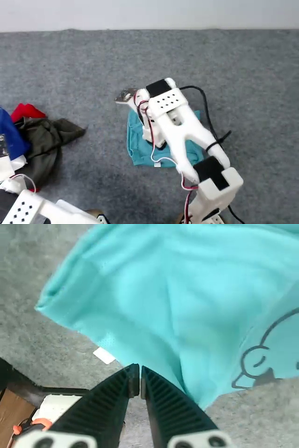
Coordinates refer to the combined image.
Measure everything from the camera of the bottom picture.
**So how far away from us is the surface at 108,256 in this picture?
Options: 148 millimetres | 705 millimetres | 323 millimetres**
148 millimetres

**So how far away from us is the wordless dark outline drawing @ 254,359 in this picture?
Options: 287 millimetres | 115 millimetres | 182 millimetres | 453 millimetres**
182 millimetres

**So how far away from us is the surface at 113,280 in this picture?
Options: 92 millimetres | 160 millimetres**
160 millimetres

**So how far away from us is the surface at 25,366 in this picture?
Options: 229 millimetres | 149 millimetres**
229 millimetres

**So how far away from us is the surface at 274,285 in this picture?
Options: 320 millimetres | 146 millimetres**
146 millimetres

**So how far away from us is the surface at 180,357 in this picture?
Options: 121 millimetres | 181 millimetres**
181 millimetres

